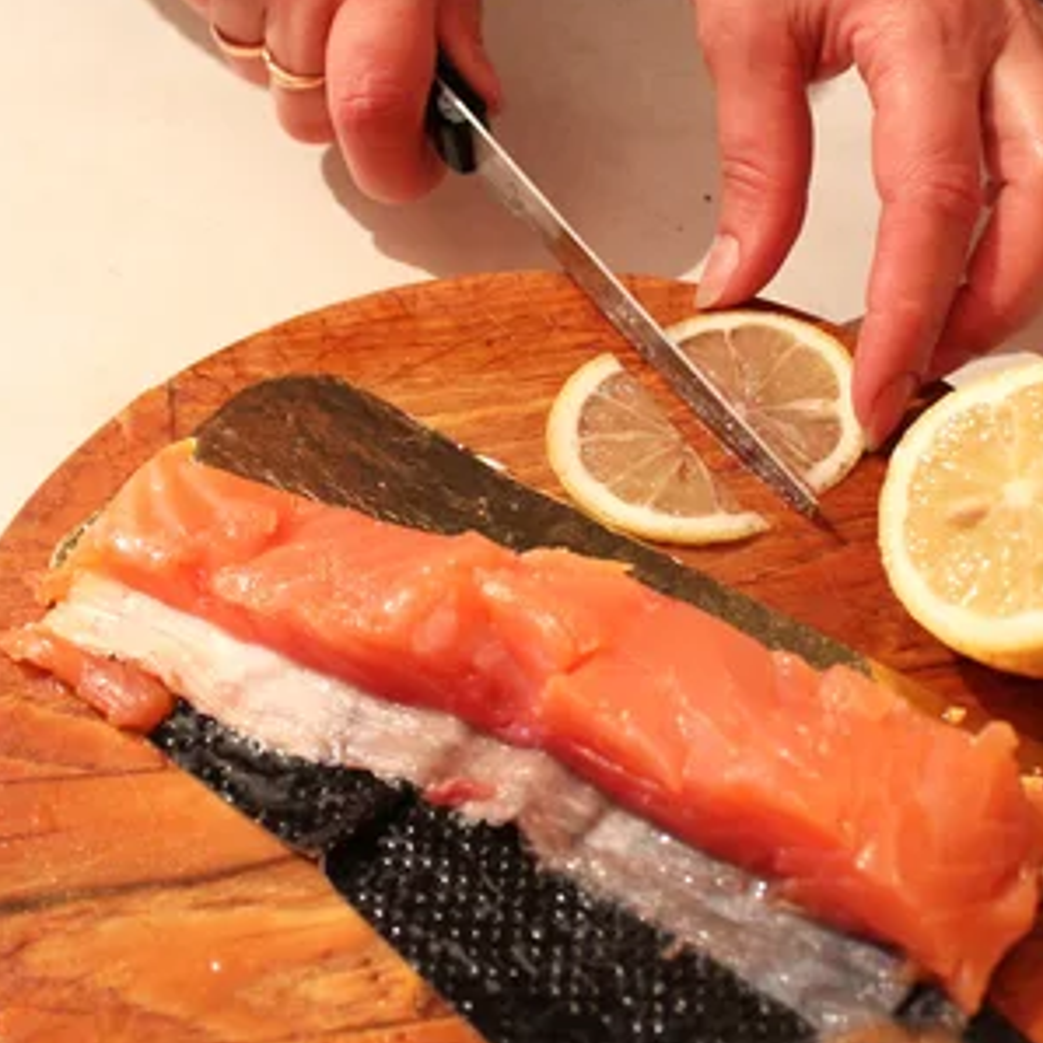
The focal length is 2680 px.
Comparing how far the round wooden cutting board and the knife are from the camera, the farther is the knife.
Between the salmon fillet at pixel (603, 698) and the knife at pixel (596, 278), the distance is 116 millimetres.
By my estimate, point (456, 792) is 505 millimetres from the camera.
From where the picture was taken, the salmon fillet is about 502 millimetres away.
